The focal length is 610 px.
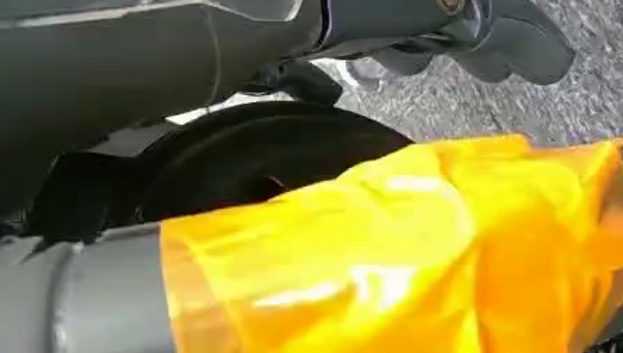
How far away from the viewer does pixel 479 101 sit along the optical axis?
80.0 centimetres

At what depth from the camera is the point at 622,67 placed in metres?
0.606

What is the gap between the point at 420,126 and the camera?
91.8cm

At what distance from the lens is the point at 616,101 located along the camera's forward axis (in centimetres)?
61.8
